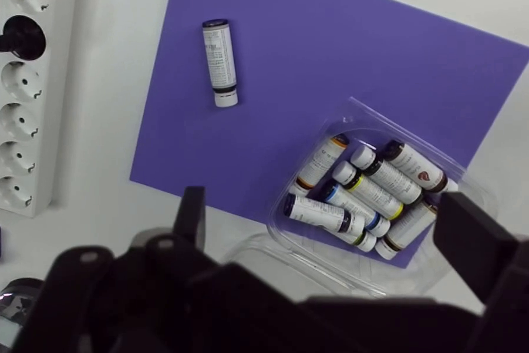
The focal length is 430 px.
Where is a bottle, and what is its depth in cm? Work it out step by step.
Pixel: (379, 170)
Edges: (354, 152), (418, 200)
Span in pixels = √((418 - 354)² + (200 - 152)²) = 80 px
Real span ≈ 7.9 cm
Distance from the camera = focal length × real span / span in pixels = 430 × 7.9 / 80 = 42.5 cm
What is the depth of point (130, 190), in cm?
48.5
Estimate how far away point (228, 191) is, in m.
0.472
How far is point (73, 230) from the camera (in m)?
0.517
